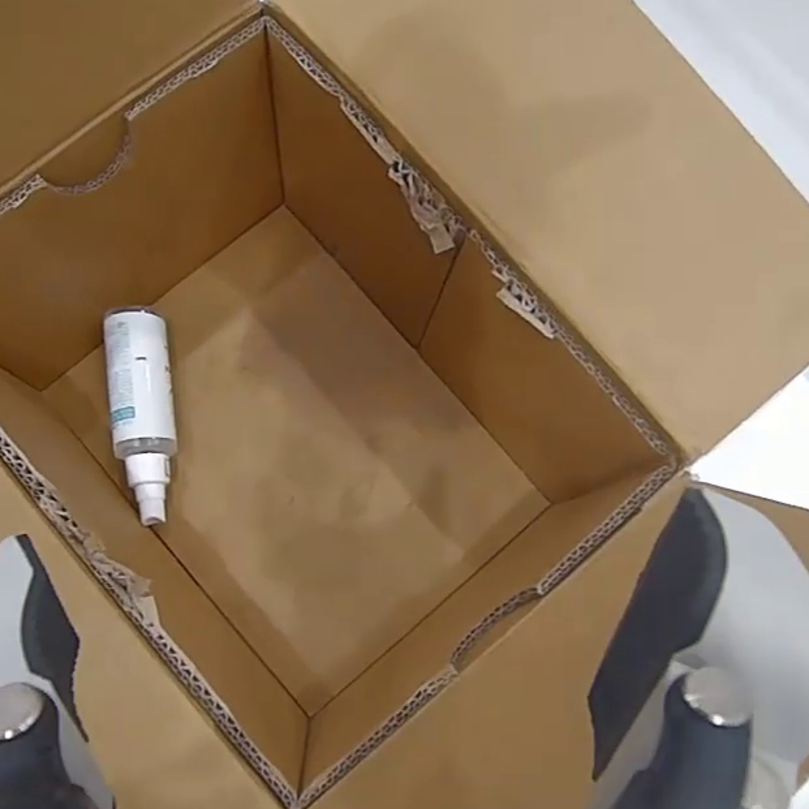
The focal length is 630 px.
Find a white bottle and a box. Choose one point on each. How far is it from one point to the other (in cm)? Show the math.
White bottle: at (138, 354), depth: about 39.8 cm
Box: at (463, 254), depth: about 31.1 cm
Gap in the image plane: about 19.6 cm
Depth gap = 39.8 - 31.1 = 8.7 cm
Total distance = sqrt(gap in the image plane^2 + depth gap^2) = sqrt(19.6^2 + 8.7^2) = 21.4 cm
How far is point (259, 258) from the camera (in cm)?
44.4
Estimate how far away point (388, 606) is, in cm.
41.6
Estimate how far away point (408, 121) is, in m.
0.29
